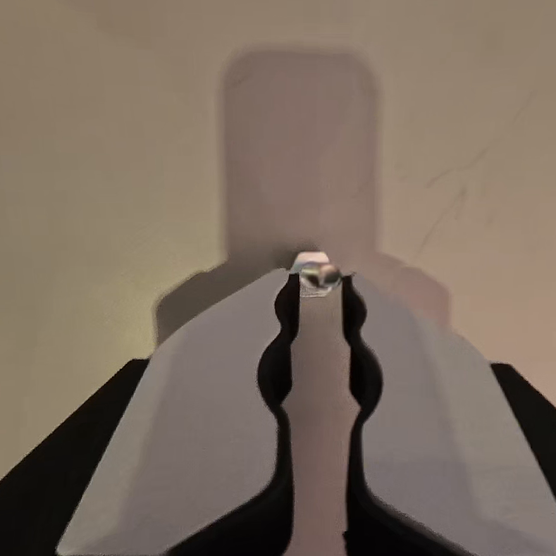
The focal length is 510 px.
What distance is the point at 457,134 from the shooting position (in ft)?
0.55

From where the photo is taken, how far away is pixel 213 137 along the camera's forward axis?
0.536 ft

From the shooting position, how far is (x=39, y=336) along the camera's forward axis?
163 millimetres

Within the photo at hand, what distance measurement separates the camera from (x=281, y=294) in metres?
0.12

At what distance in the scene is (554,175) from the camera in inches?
6.67
